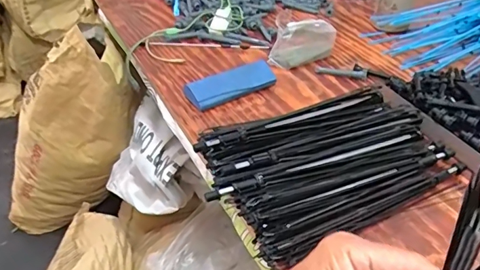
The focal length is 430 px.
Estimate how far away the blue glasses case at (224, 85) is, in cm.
75.6
